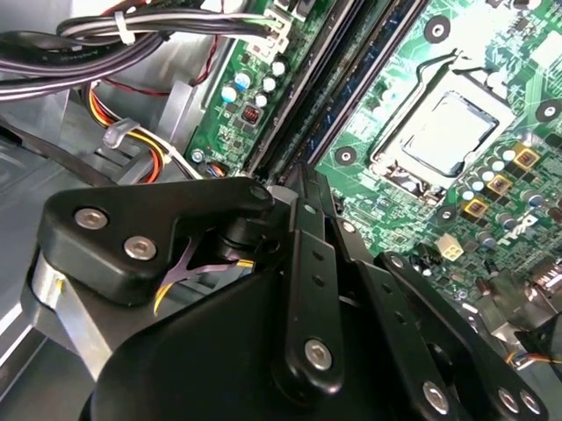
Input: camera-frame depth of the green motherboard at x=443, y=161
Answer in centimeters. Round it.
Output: 19 centimeters
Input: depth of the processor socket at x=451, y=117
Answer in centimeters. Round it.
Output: 18 centimeters
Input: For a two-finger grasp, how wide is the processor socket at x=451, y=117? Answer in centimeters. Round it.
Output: 5 centimeters
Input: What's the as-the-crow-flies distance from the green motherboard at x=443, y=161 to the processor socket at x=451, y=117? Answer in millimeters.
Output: 25 millimeters
